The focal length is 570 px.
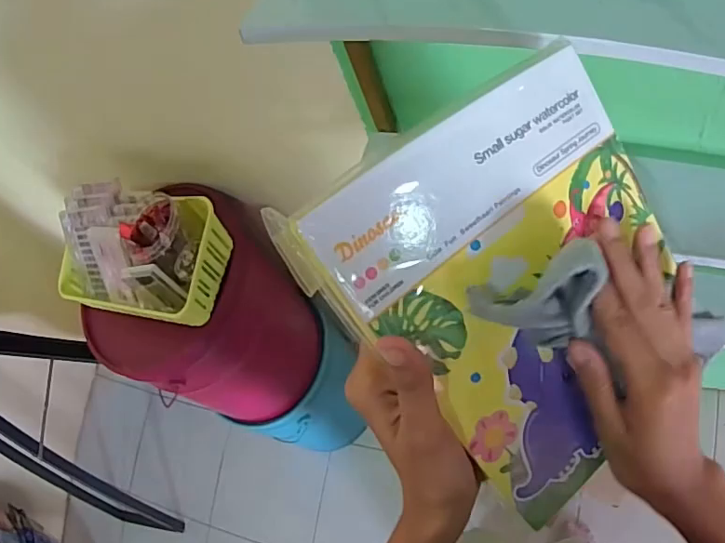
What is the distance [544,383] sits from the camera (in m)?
0.27

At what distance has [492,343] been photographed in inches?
10.18

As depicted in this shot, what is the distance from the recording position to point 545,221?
0.26 m

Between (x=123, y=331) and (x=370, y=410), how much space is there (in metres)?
0.64

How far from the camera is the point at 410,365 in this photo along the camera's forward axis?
0.23 meters

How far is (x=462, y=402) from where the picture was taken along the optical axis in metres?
0.26

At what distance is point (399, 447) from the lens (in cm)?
25.2

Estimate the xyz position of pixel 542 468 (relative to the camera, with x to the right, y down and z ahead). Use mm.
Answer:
(89, 103, 274)

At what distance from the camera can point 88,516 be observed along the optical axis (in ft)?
4.85

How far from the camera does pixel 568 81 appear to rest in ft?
0.84

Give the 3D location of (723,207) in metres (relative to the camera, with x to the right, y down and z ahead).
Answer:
(0.327, -0.063, 0.449)

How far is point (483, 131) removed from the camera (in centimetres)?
24.6

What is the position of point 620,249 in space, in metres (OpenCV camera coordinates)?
(0.125, -0.011, 0.259)
